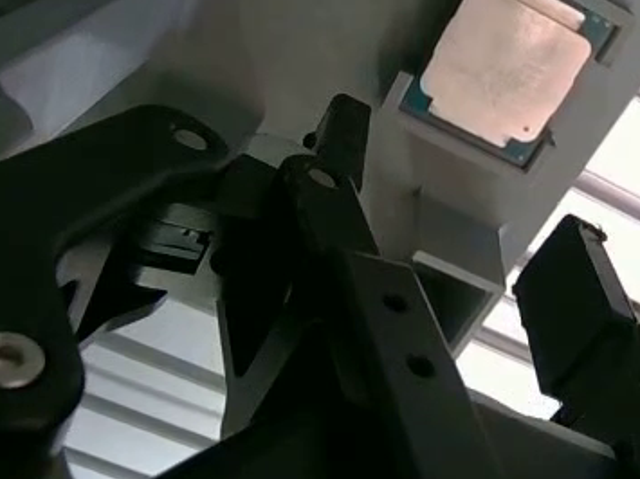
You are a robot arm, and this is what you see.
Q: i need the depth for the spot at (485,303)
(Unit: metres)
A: Roughly 0.230 metres
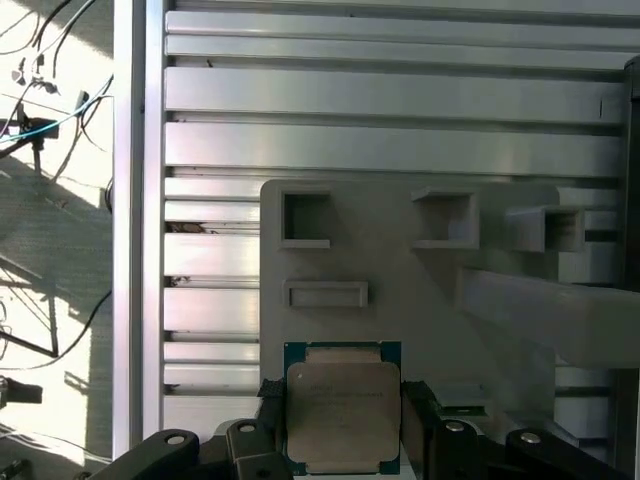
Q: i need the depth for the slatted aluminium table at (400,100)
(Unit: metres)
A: Roughly 0.285 metres
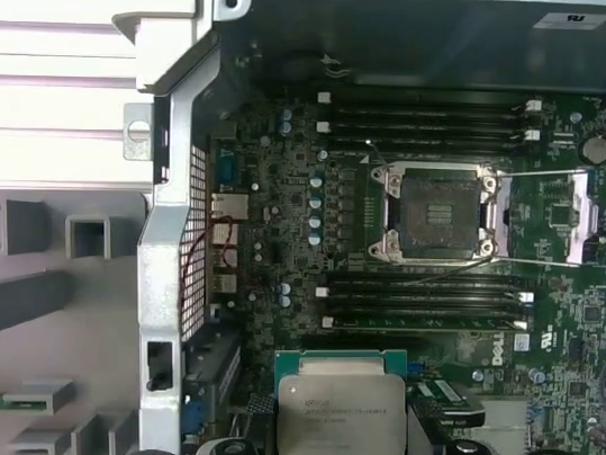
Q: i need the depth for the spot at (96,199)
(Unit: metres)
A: Roughly 0.340 metres
